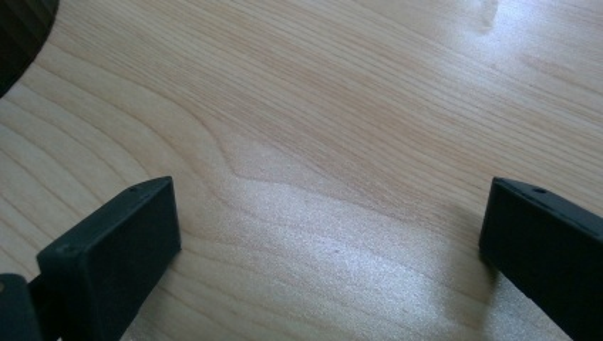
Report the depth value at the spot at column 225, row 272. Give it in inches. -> 3.7 inches
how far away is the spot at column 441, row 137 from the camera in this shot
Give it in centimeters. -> 11.4 centimeters
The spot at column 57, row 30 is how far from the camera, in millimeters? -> 140 millimeters
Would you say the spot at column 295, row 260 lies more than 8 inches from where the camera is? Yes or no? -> No
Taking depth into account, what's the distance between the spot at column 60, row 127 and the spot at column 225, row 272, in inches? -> 3.4 inches
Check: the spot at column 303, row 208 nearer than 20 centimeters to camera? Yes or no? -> Yes
